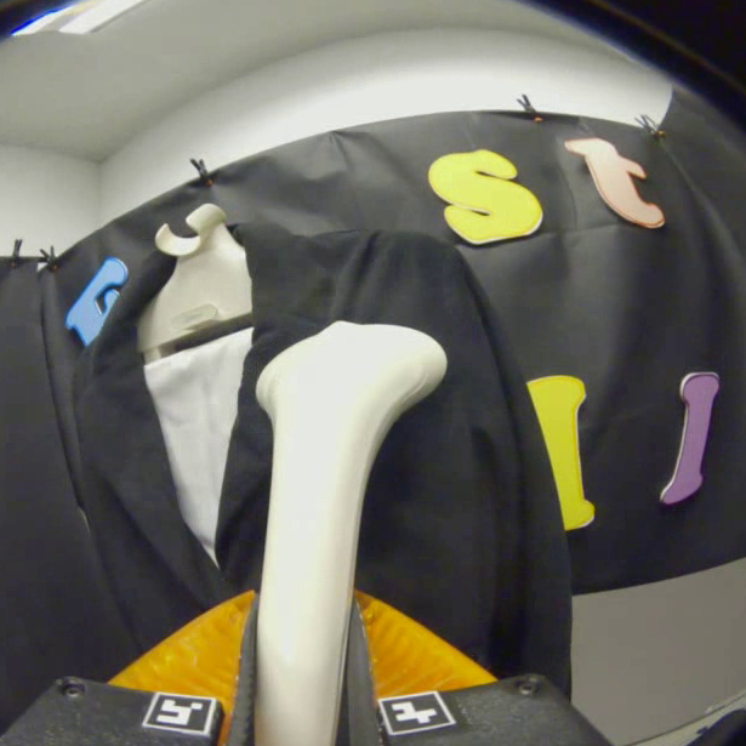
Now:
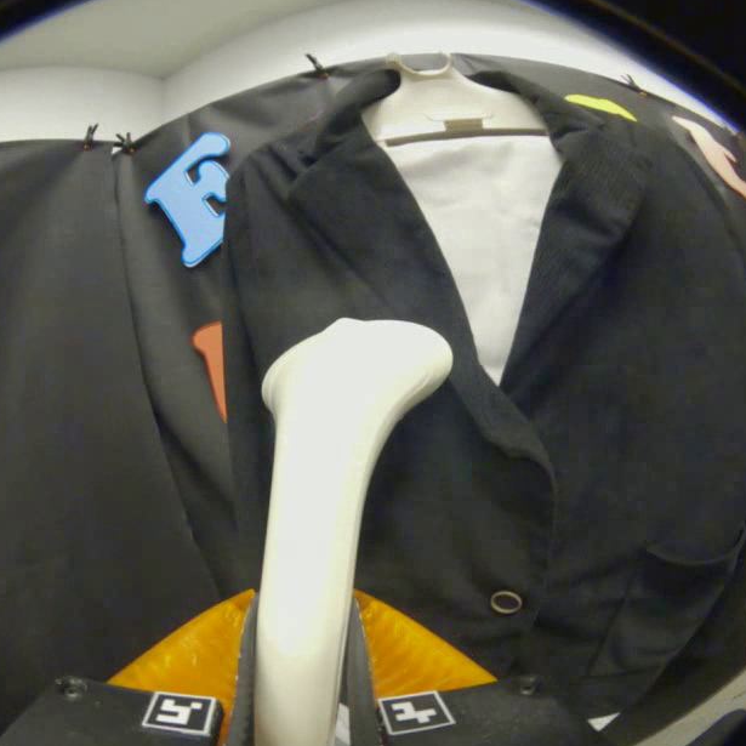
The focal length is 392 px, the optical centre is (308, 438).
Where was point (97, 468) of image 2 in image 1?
[43, 568]
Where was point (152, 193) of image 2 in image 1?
[71, 319]
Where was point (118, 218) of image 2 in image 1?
[45, 343]
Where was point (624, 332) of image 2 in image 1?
hidden
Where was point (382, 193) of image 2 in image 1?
[133, 421]
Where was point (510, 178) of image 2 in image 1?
[219, 394]
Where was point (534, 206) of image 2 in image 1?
[232, 422]
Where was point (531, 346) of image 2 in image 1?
[228, 543]
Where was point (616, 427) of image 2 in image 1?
hidden
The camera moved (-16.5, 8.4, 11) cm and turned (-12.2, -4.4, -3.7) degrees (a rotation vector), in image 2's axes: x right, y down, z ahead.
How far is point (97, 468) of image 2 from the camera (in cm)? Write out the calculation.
In image 1: (43, 568)
Lens distortion: too large to triangulate
Depth by eye: about 77.4 cm
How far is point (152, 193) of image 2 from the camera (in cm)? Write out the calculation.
In image 1: (71, 319)
Lens distortion: too large to triangulate
Depth by eye: about 70.4 cm
